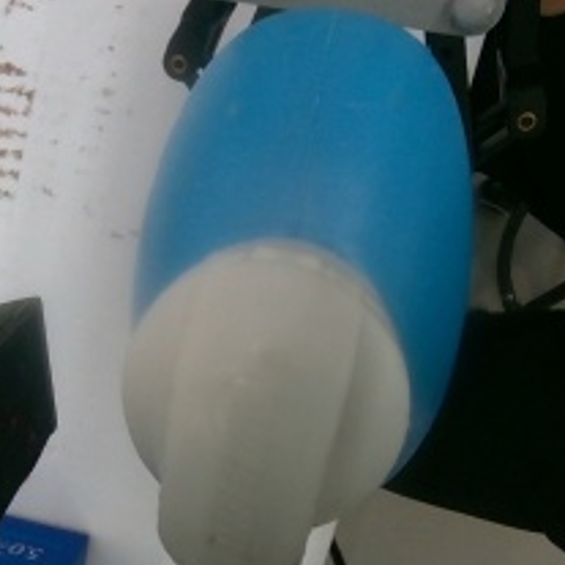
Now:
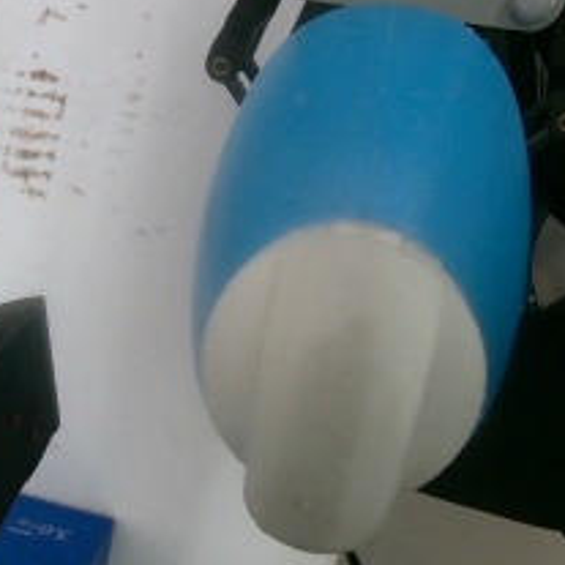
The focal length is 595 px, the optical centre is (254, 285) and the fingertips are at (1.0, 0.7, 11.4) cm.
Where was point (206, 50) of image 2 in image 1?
[163, 48]
